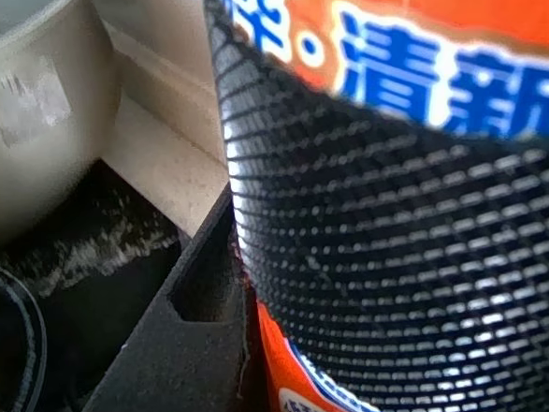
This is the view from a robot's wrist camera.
Looking at this photo, what's the depth of the spot at [168, 400]? That's 82 millimeters.
Looking at this photo, what's the depth of the spot at [168, 160]? That's 413 millimeters.
Looking at this photo, what's the depth of the spot at [153, 185]? That's 396 millimeters.
